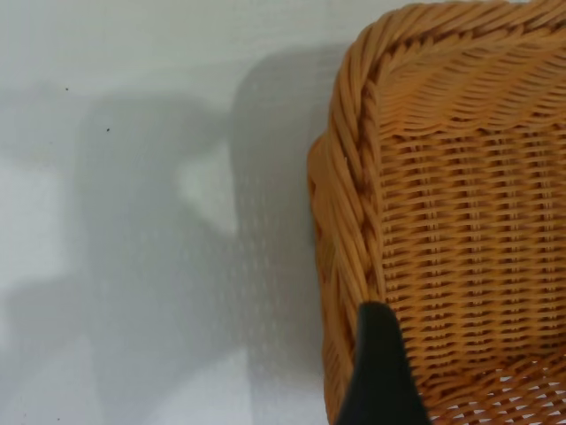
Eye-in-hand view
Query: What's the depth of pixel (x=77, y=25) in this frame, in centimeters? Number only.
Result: 22.4
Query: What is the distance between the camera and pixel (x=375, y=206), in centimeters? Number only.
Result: 16.4
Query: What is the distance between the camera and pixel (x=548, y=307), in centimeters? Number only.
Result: 28.9
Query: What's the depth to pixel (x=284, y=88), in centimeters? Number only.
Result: 25.4
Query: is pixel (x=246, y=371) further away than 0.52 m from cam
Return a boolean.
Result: false
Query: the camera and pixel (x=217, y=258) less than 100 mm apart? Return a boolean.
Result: false
